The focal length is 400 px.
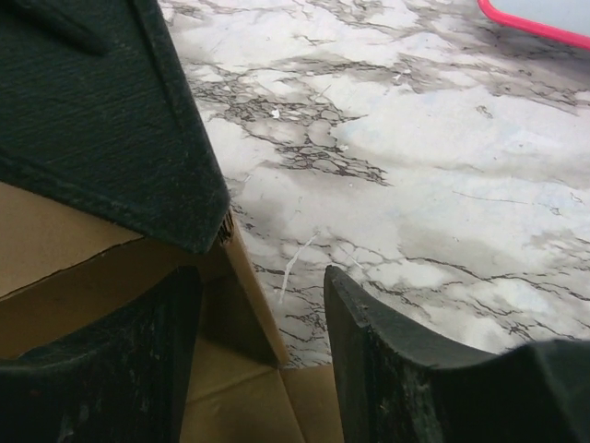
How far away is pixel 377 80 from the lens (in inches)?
10.74

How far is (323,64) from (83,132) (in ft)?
0.845

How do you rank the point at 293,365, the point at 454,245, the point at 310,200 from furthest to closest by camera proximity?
the point at 310,200
the point at 454,245
the point at 293,365

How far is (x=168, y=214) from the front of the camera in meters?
0.068

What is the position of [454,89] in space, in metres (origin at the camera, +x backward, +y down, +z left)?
(-0.260, -0.084, -0.101)

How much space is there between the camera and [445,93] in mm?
259

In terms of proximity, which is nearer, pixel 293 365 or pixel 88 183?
pixel 88 183

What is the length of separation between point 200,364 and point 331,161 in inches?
5.27

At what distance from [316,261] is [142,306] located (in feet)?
0.354

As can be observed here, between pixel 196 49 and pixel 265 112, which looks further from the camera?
pixel 196 49

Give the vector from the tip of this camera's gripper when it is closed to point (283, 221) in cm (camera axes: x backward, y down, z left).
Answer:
(-6.3, -1.9, -0.7)

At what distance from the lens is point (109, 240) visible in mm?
101

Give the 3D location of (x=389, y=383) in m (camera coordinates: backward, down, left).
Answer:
(-0.062, 0.025, -0.015)

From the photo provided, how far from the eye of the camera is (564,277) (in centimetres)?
18.0

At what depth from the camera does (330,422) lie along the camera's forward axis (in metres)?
0.152

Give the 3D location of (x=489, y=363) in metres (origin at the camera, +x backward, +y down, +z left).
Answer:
(-0.040, 0.014, -0.019)

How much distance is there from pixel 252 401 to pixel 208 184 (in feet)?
0.363

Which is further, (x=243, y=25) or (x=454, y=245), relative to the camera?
(x=243, y=25)

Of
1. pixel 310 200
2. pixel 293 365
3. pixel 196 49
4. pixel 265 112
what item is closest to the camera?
pixel 293 365

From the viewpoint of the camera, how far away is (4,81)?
2.08 inches

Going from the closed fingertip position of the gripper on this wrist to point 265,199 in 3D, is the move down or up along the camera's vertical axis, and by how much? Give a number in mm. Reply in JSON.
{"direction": "up", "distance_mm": 32}

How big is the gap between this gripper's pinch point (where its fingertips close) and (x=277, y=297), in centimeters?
4.1

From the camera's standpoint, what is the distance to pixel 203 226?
0.072 metres

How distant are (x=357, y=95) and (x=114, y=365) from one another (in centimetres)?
23.6

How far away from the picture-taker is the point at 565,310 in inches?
6.73

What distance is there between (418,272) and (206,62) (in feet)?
0.747

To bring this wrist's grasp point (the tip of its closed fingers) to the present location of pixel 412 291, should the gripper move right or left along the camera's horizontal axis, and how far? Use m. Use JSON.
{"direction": "right", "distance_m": 0.065}
